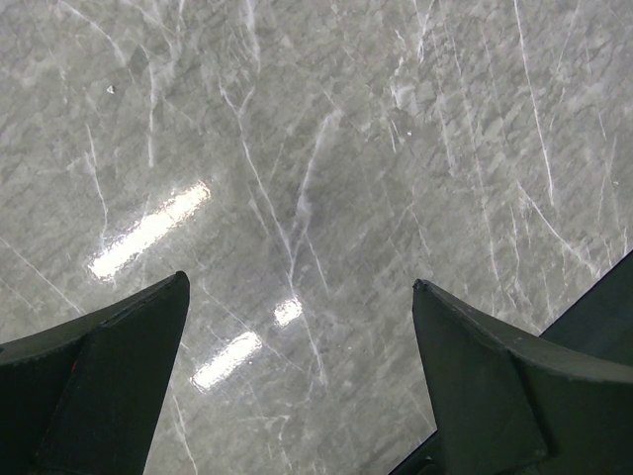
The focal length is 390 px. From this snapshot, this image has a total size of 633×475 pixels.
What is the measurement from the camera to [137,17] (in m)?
0.31

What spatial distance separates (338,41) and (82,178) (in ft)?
0.80

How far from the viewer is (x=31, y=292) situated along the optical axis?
0.30m

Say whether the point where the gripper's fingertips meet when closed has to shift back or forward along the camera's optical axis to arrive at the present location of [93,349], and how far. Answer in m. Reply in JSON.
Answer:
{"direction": "back", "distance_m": 0.064}

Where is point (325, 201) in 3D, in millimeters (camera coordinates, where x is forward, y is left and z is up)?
(349, -10, 35)

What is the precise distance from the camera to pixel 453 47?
1.194 feet

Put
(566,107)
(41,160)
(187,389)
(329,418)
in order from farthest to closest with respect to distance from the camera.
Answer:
(566,107)
(329,418)
(187,389)
(41,160)

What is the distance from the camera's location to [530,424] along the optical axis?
68 mm

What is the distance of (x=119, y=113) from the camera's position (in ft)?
1.01

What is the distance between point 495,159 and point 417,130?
8.7 cm

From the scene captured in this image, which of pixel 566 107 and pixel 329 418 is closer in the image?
pixel 329 418

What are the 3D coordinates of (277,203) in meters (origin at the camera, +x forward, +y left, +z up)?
(0.340, 0.033, 0.032)

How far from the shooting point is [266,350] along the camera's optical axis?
0.35 meters

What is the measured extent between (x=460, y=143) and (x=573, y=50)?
160mm

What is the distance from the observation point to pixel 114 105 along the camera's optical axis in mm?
308

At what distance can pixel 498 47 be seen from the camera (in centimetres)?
37.4

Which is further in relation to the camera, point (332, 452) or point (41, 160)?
point (332, 452)

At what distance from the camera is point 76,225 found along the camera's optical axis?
12.12 inches

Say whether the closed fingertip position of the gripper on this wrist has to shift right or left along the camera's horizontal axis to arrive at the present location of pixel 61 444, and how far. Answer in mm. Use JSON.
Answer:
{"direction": "left", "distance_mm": 45}

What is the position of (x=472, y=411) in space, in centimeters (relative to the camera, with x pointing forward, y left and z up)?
(9.3, -3.8, -4.1)

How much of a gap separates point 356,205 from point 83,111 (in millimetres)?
238

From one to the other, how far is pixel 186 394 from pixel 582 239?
1.397 feet

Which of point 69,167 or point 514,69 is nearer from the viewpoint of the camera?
point 69,167

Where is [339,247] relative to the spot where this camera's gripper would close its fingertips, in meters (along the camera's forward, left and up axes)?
(0.205, -0.028, 0.011)

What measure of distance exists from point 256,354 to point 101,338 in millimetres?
268

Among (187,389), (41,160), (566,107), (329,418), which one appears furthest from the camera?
(566,107)

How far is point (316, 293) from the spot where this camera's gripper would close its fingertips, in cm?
20.6
